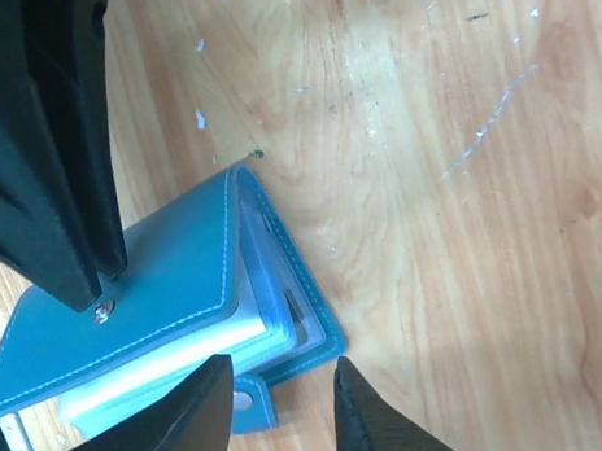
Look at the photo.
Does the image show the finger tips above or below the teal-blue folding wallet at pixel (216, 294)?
below
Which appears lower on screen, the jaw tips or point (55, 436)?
point (55, 436)
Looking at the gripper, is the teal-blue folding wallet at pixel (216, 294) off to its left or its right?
left
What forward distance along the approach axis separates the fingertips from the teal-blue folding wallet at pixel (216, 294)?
0.017m
